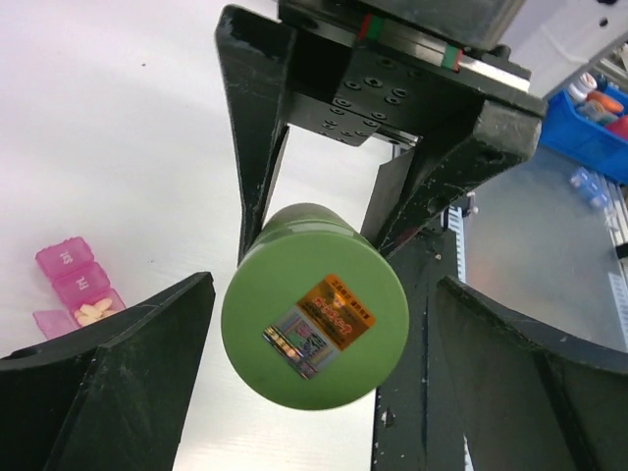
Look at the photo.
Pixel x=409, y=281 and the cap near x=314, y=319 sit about 42.8 cm from each other.
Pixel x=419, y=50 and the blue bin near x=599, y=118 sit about 87.2 cm from each other.
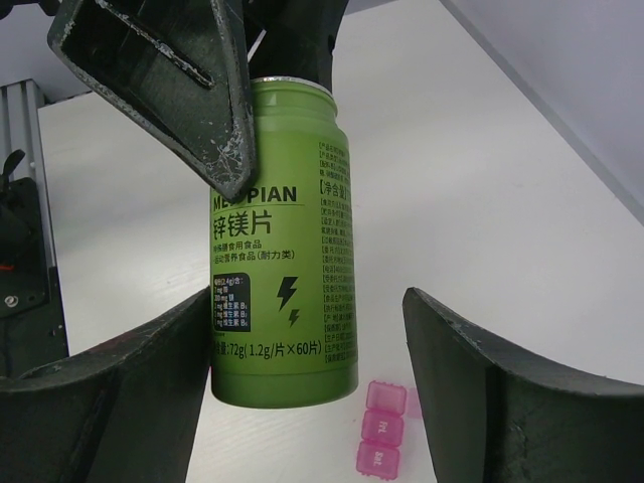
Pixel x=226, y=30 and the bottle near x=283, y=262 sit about 7.0 cm from each other.
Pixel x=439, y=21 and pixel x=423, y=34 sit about 4.6 cm from each other.
